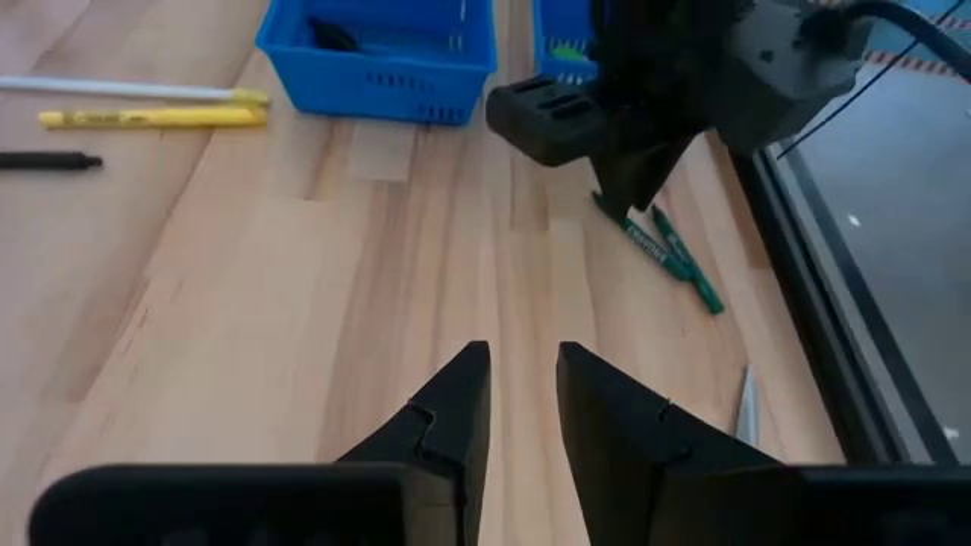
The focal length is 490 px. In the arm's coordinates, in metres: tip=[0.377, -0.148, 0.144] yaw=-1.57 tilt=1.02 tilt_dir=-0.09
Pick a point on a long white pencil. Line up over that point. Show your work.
Long white pencil: at (106, 85)
Where the gripper would land: (457, 507)
Offset right in the image ≈ -0.255 m
Offset up in the image ≈ 0.258 m
Image right, in the arm's axes = (cos(yaw), sin(yaw)) = (cos(-1.57), sin(-1.57)) = (0.001, -1.000)
Image up, in the arm's axes = (-sin(yaw), cos(yaw)) = (1.000, 0.001)
Move = offset right · image right + offset up · image up = -0.255 · (0.001, -1.000) + 0.258 · (1.000, 0.001) = (0.258, 0.255) m
New position = tip + move = (0.377, -0.148) + (0.258, 0.255) = (0.635, 0.107) m
Length of the move = √(0.258² + 0.255²) = 0.363 m
Lined up already (within 0.02 m)? 0.363 ≥ 0.02, so no
